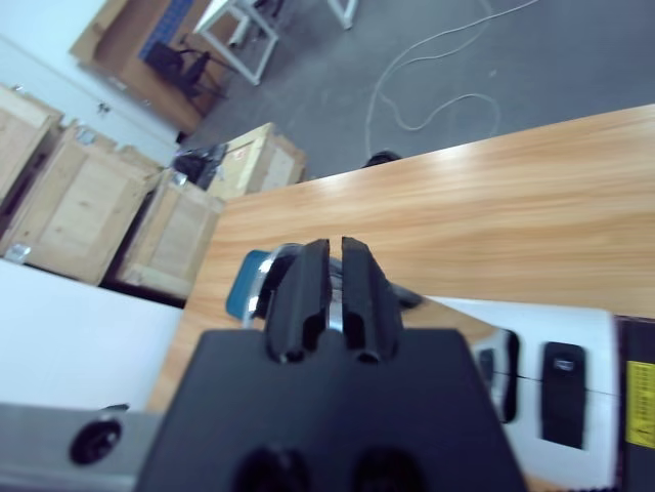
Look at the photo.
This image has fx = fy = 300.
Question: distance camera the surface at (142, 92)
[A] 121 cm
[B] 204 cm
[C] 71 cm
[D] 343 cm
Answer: D

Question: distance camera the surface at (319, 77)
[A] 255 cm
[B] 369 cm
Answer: A

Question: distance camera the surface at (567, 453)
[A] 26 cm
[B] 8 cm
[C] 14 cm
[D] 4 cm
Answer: C

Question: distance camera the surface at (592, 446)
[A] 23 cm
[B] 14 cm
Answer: B

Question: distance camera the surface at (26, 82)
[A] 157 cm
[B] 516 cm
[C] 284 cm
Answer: C

